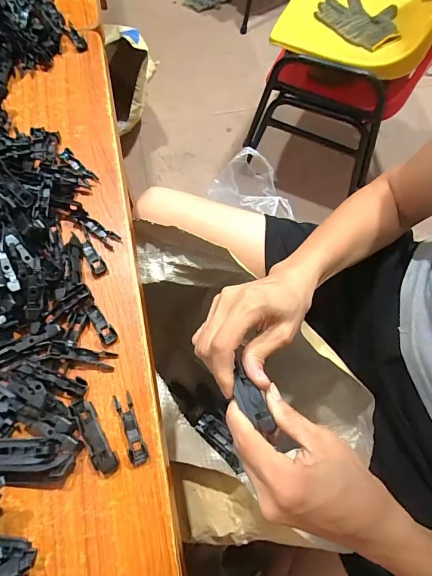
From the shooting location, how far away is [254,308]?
0.846 feet

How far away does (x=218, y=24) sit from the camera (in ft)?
4.922

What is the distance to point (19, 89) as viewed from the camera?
437 millimetres

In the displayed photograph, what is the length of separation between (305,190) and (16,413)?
1.037 metres

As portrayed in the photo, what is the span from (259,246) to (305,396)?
19.5 cm

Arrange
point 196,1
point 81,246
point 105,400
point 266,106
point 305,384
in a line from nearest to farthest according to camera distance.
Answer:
point 105,400 → point 81,246 → point 305,384 → point 266,106 → point 196,1

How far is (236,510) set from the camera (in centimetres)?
33.7

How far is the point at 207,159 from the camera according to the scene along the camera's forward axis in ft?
3.951

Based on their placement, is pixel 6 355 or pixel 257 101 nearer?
pixel 6 355

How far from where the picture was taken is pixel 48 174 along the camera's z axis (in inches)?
14.64

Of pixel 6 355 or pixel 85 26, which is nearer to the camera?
pixel 6 355

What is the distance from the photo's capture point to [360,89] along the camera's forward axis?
849 mm

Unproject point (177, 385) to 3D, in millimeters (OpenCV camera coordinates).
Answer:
(-73, 189, 711)

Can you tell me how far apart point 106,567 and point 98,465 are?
68mm

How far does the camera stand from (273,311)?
0.266m

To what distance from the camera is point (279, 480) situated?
213 millimetres

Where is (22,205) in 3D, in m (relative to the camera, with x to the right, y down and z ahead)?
(-0.182, -0.078, 0.347)

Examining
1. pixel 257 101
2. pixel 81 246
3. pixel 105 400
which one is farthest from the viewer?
pixel 257 101

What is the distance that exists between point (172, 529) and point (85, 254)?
9.71 inches

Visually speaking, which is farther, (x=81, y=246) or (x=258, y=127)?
(x=258, y=127)

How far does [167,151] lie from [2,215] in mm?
934

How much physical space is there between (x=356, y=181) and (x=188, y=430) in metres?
0.853

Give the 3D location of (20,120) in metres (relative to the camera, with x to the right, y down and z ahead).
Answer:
(-0.221, -0.191, 0.416)
